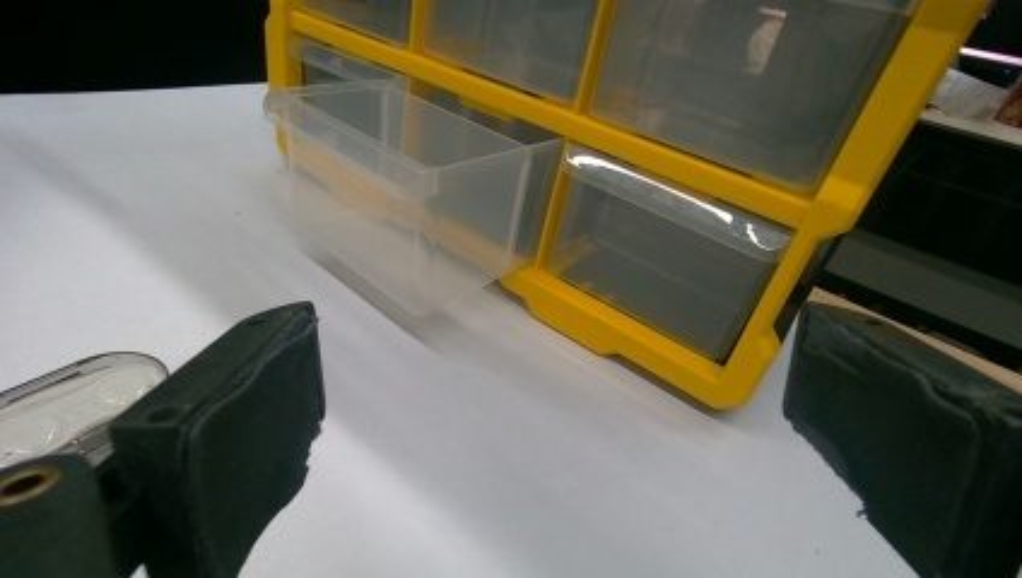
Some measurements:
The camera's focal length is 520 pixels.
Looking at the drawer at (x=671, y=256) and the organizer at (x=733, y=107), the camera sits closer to the organizer.
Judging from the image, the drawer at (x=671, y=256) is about 4 inches long.
